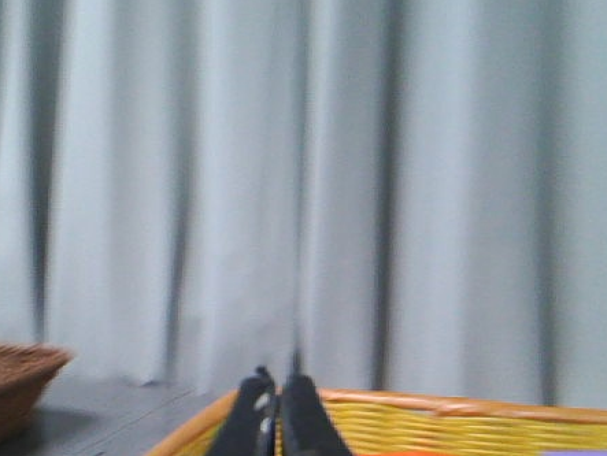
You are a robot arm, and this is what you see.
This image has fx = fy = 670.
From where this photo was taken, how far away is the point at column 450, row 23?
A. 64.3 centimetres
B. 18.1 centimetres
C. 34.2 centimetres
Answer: A
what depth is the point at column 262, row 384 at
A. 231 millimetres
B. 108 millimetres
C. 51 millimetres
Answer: B
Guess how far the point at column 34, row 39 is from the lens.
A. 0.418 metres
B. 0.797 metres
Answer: B
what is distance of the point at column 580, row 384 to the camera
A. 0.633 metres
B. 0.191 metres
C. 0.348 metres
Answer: A
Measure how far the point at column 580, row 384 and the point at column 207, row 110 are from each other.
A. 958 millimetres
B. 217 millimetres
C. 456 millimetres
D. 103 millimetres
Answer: C
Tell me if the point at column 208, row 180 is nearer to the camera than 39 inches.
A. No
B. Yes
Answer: B
